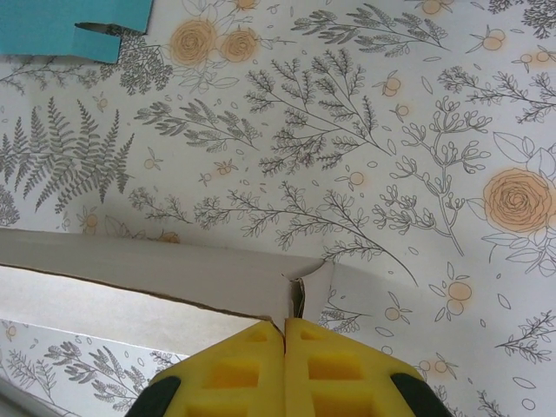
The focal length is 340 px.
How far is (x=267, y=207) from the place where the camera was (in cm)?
24.0

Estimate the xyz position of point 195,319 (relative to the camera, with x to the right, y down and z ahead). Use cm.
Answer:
(-2.5, 3.3, 10.1)

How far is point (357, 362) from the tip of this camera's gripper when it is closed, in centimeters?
2.9

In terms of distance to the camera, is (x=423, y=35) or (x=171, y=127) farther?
(x=171, y=127)

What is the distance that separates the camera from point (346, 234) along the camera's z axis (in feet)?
0.738

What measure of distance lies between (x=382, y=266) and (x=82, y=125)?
26.8cm

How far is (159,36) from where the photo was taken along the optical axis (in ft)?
0.920

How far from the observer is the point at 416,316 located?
0.684 ft

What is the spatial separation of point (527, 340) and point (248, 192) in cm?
19.5

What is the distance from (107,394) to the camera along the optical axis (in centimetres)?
25.0

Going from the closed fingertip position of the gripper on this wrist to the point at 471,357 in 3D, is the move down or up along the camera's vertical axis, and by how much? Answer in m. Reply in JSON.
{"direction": "down", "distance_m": 0.053}

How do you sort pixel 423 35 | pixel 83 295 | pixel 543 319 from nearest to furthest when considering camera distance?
pixel 83 295, pixel 543 319, pixel 423 35

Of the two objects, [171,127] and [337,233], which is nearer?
[337,233]

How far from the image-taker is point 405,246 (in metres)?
0.215

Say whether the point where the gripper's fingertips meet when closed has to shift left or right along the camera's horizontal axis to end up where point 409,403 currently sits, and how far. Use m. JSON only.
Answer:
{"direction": "right", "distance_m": 0.020}

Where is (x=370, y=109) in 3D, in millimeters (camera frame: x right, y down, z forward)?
(62, -67, 232)

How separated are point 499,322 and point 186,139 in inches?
9.61

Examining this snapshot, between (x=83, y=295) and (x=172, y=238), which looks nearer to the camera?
(x=83, y=295)

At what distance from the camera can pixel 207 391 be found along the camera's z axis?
6.0 centimetres

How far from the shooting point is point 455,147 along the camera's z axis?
0.216 meters

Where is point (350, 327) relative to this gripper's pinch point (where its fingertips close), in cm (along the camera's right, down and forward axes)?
(4.4, 4.1, 12.3)

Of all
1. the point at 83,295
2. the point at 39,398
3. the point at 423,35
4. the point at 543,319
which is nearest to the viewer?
the point at 83,295

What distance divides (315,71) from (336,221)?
109 millimetres

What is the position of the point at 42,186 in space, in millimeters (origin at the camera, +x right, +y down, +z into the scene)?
(-205, -19, 289)

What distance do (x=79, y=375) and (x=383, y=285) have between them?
9.36 inches

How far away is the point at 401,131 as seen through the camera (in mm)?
225

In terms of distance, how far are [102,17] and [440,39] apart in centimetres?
26.1
